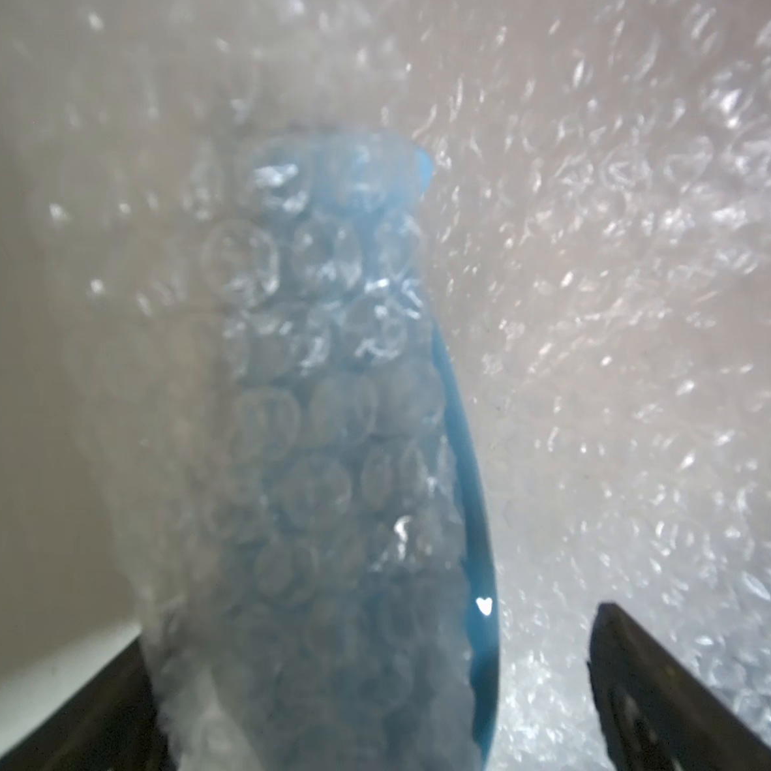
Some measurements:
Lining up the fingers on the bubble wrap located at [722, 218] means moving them 66mm right and 75mm up.
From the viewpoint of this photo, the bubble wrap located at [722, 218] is 88mm away.
